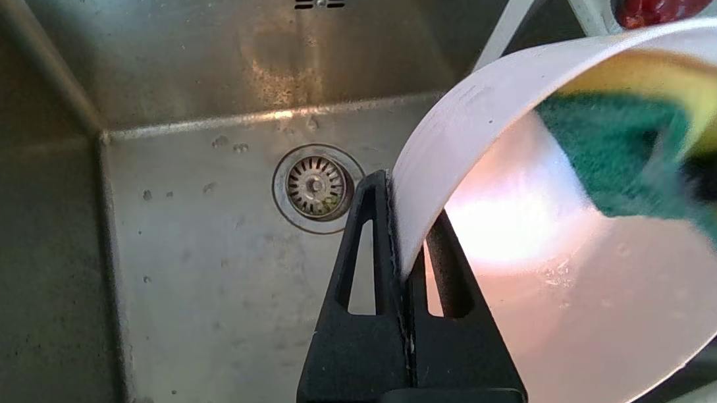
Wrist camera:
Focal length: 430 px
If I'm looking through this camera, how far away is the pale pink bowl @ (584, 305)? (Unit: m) 0.179m
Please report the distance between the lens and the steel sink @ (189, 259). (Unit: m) 0.463m
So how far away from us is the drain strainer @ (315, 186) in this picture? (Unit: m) 0.529m
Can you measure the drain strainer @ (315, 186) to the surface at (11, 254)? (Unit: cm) 32.5cm
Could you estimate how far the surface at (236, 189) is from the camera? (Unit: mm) 500mm
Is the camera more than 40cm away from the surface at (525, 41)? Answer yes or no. Yes
